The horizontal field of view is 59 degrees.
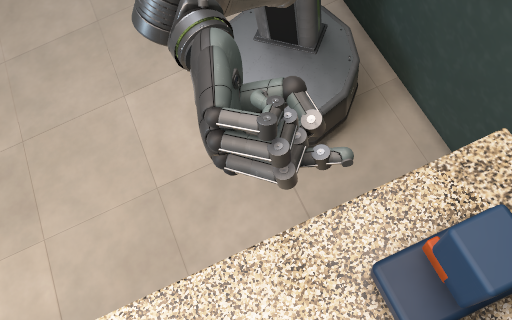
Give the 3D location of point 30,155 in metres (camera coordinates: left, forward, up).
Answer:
(1.001, 2.012, 0.020)

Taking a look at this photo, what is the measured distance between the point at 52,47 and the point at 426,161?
6.011ft

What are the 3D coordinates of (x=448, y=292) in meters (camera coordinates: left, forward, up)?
(-0.275, 0.648, -0.190)

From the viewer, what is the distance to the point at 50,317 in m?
1.703

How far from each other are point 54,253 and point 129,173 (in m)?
0.428

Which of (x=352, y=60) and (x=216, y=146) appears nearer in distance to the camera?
(x=216, y=146)

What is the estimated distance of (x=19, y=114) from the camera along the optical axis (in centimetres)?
211.4

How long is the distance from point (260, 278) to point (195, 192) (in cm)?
109.7

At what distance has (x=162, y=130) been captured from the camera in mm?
1962

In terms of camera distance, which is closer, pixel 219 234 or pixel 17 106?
pixel 219 234

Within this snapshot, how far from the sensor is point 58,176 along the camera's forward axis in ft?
6.387

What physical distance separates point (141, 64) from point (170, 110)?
30.8 centimetres

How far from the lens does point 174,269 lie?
1.707 m

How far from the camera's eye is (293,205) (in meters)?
1.738

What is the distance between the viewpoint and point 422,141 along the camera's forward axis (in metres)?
1.765

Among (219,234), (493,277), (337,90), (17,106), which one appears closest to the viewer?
(493,277)

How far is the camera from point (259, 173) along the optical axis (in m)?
0.383

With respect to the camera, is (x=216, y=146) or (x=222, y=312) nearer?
(x=216, y=146)

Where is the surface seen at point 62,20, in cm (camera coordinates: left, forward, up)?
(99.0, 231.8, 71.3)

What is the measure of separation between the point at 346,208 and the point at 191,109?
1315 millimetres

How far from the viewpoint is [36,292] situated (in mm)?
1751

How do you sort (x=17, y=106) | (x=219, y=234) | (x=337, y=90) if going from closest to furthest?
(x=337, y=90) → (x=219, y=234) → (x=17, y=106)

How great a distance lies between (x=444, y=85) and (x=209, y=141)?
1392mm
